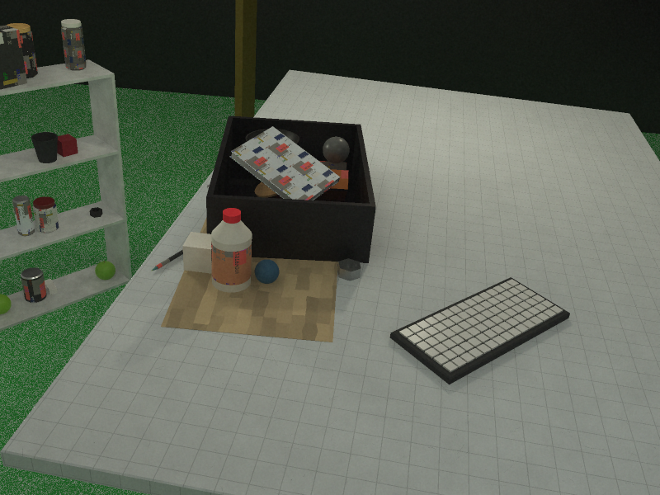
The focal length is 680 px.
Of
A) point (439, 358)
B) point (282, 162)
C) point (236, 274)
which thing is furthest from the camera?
point (282, 162)

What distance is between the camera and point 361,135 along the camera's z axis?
149.8cm

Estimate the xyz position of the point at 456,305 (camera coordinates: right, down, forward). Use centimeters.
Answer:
(21.5, 9.9, 115.6)

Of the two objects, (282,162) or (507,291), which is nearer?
(507,291)

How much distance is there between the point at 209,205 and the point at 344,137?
467mm

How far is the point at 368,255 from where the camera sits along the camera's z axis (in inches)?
49.93

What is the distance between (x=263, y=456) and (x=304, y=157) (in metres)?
0.652

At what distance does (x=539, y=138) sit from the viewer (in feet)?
6.267

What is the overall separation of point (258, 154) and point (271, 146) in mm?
37

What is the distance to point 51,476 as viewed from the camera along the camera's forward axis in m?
1.846

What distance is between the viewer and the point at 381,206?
1.479m

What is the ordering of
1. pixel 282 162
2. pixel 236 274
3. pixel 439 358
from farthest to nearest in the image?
pixel 282 162
pixel 236 274
pixel 439 358

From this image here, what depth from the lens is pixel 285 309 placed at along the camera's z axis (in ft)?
3.718

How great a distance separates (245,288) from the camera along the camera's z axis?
3.851 feet

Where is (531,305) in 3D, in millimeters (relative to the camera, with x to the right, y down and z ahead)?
(348, 100, 1175)

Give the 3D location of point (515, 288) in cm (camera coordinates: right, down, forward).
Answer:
(33.0, 7.3, 121.4)

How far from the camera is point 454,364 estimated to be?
102.7 centimetres

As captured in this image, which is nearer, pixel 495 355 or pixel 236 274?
pixel 495 355

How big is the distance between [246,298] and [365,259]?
0.248 meters

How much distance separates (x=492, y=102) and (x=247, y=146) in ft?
3.588

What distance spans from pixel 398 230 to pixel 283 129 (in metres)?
0.371

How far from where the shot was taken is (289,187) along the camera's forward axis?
1279mm

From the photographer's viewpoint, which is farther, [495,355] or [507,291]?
[507,291]
